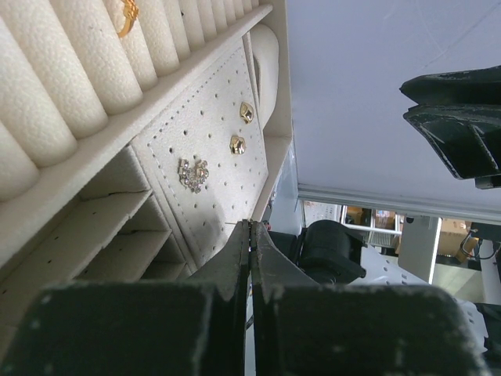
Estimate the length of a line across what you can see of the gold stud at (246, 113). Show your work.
Real size ≈ 1.1 cm
Edge pixels: (246, 103), (246, 123)
Apparent size = 123 - 103 = 20 px
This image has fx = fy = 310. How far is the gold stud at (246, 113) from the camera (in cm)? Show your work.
Depth = focal length × real size / apparent size = 310 × 1.1 / 20 = 17.1 cm
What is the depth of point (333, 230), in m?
0.404
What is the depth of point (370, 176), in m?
0.722
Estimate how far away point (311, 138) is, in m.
0.677
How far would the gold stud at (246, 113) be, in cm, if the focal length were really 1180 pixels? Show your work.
Depth = focal length × real size / apparent size = 1180 × 1.1 / 20 = 64.9 cm
